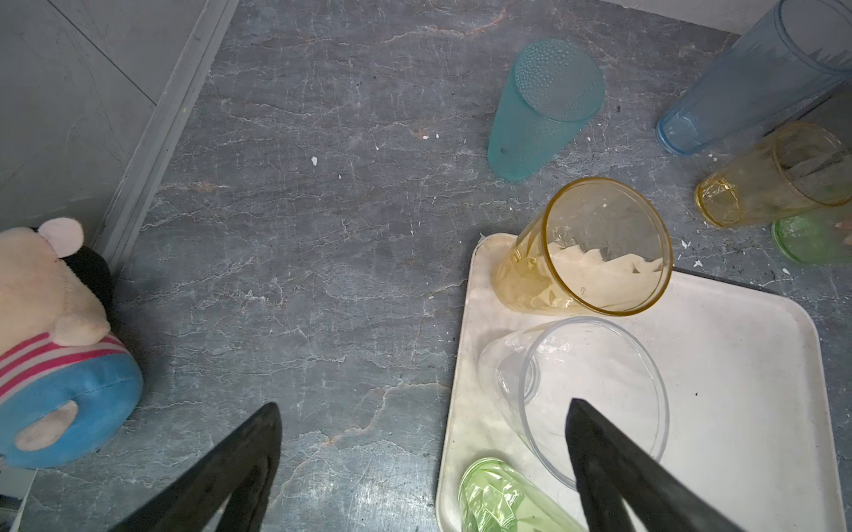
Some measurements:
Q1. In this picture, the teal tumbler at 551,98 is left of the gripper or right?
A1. Right, judging by the image.

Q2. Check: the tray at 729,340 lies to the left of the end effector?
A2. no

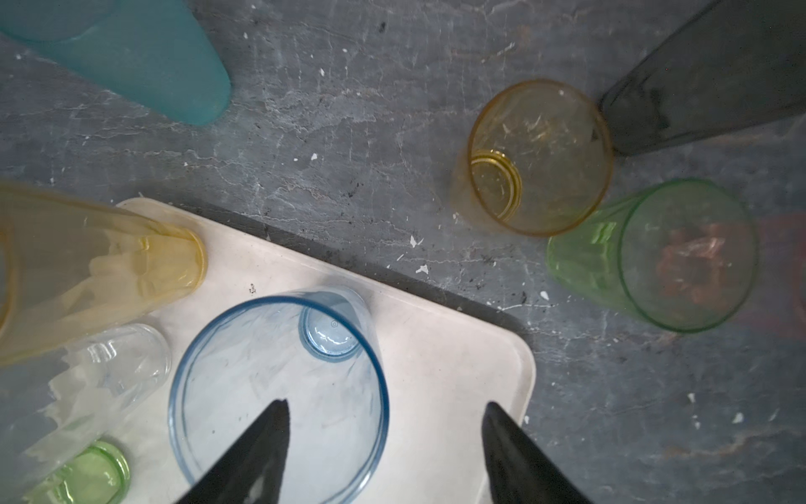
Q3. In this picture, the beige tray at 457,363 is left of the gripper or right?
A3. Right, judging by the image.

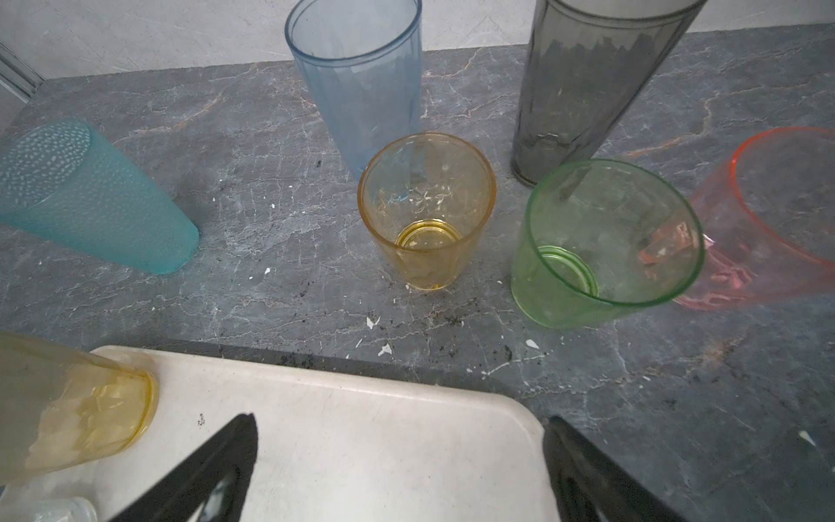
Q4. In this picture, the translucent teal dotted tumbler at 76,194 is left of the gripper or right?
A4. Left, judging by the image.

